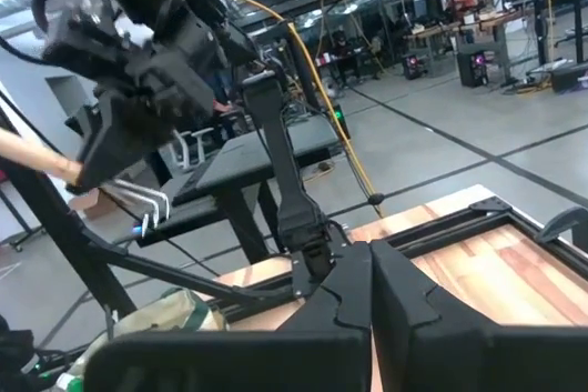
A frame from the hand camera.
Q: How much farther forward along the gripper's axis is the pale handle at (64, 168) than the fingertips (cm)? Write numbers in words.
A: seventeen centimetres
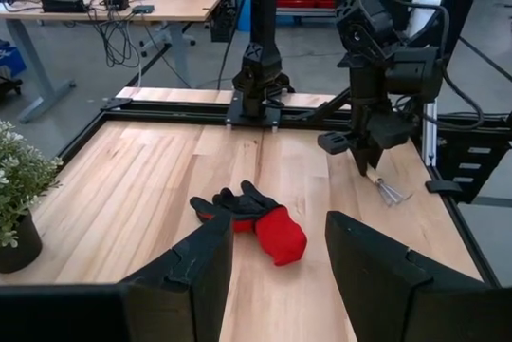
Q: How much farther forward along the gripper's axis is the glove at (261, 217) than the fingertips (cm)? Write numbers in words.
A: thirty centimetres
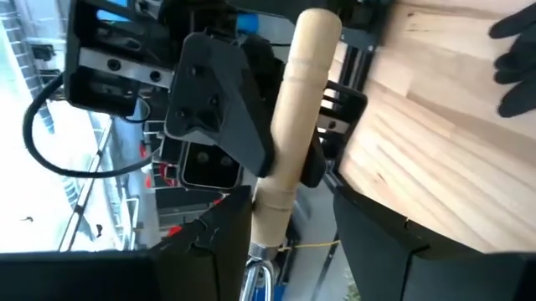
Q: How much farther forward along the gripper's axis is the glove at (516, 62) than the fingertips (cm)? Write numbers in words.
A: twenty-one centimetres
